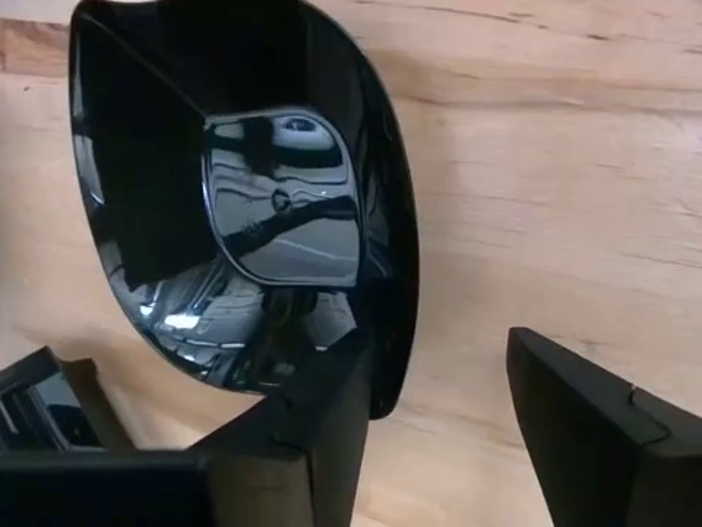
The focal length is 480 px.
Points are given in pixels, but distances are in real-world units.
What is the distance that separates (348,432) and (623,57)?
0.292 feet

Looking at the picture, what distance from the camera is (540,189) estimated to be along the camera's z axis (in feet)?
0.334

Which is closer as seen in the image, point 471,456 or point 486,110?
point 486,110

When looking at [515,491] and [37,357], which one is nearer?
[515,491]

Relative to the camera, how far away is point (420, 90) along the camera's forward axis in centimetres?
10.7

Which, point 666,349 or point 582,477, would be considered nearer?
point 582,477

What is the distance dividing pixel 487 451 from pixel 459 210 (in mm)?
66

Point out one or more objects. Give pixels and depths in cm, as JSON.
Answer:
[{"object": "squarish well", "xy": [240, 191], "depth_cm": 11.9}]

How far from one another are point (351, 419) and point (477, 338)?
0.156ft

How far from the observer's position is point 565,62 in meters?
0.094

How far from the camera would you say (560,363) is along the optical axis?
8.0cm

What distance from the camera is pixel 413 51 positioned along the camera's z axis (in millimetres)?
106

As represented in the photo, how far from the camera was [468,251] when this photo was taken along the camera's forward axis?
0.112 m

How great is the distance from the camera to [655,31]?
0.281 ft

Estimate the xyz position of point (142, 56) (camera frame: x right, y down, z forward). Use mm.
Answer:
(-46, -46, 110)

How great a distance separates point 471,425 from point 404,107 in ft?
0.273

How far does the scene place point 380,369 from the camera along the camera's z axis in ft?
0.337

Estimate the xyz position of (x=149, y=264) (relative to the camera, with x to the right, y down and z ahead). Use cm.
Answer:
(-4.9, 0.0, 12.1)
